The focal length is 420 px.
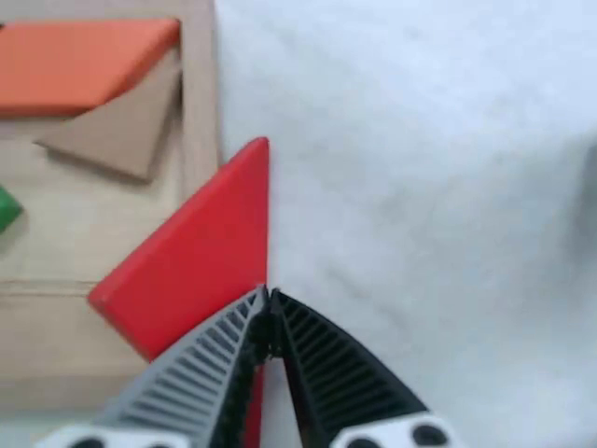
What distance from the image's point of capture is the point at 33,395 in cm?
13.3

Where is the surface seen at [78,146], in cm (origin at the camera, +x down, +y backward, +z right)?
(-2.5, -13.2, -6.9)

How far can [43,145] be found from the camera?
13.3 cm

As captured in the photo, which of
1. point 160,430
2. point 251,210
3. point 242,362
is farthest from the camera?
point 251,210

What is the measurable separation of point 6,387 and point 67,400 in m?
0.02

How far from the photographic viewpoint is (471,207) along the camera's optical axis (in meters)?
0.14

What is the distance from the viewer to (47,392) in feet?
0.44

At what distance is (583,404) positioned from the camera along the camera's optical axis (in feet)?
0.44

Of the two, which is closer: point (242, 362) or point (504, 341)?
point (242, 362)

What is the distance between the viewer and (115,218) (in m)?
0.14

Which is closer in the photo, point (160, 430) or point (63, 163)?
point (160, 430)

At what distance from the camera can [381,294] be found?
137 millimetres

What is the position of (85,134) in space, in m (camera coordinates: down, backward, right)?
(-0.028, -0.133, -0.067)

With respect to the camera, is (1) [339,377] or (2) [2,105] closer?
(1) [339,377]

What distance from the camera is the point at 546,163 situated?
0.457 ft

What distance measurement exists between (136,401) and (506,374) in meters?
0.11

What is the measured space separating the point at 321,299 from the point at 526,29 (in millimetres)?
113

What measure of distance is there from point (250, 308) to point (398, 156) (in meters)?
0.07

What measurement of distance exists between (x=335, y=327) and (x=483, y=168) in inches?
2.97

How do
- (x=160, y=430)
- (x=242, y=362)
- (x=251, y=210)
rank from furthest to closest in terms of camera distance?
(x=251, y=210) > (x=242, y=362) > (x=160, y=430)

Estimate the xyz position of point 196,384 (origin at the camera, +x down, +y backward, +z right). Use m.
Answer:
(0.033, -0.088, -0.021)

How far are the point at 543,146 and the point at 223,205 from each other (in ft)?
0.35

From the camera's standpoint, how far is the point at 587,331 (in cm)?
13.6
